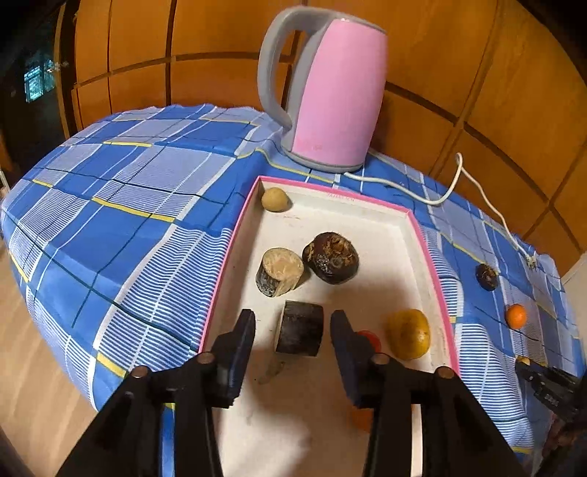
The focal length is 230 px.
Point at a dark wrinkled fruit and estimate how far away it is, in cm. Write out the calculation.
Position in the image: (331, 255)
Edge pixels: (314, 238), (351, 277)
Apparent size = √((351 − 314)² + (277 − 238)²) = 54 px
Actual size ≈ 4.7 cm
Distance from the camera = focal length × actual size ÷ apparent size = 230 × 4.7 ÷ 54 = 20.0 cm
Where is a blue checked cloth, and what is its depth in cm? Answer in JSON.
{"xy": [117, 229], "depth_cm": 19.8}
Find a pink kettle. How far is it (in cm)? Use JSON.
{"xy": [337, 85], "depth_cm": 22.3}
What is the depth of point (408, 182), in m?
0.37
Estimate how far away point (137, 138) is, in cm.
34.3
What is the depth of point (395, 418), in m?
0.05
